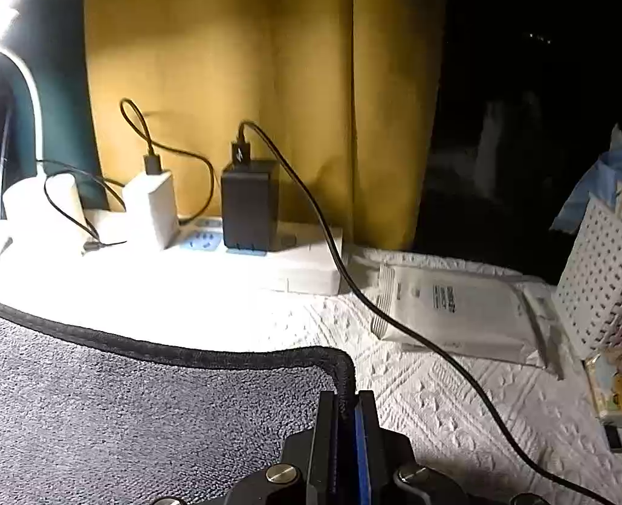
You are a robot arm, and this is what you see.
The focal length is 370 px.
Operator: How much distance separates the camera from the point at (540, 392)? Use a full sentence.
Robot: By my estimate, the point at (540, 392) is 8.3 inches from the camera.
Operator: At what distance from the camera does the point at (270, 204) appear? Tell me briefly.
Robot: The point at (270, 204) is at a depth of 11.1 inches.
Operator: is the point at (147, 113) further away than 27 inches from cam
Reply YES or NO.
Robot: NO
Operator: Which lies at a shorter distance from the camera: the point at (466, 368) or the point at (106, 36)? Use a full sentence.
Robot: Comparing the point at (466, 368) with the point at (106, 36), the nearer to the camera is the point at (466, 368).
